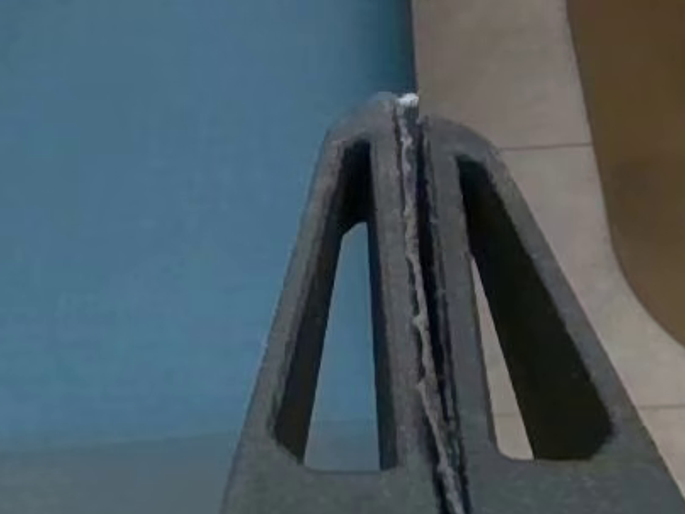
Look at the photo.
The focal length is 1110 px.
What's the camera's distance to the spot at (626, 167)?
1235 mm

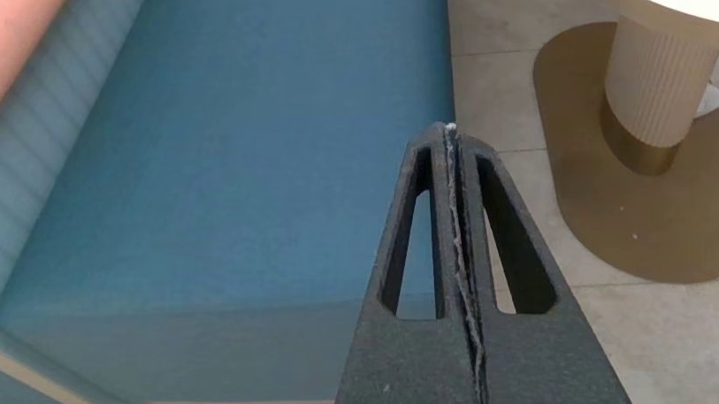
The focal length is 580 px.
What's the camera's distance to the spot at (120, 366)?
788 mm

